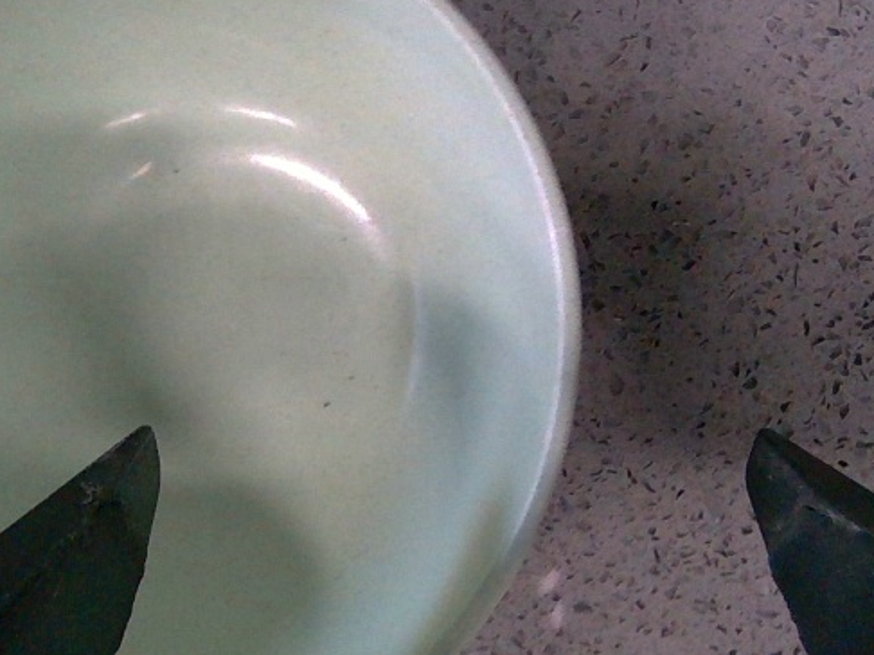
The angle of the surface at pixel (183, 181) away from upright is 54 degrees.
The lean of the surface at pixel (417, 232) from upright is 42 degrees.
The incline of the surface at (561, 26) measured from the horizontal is 0 degrees.
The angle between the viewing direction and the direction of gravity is 3 degrees.
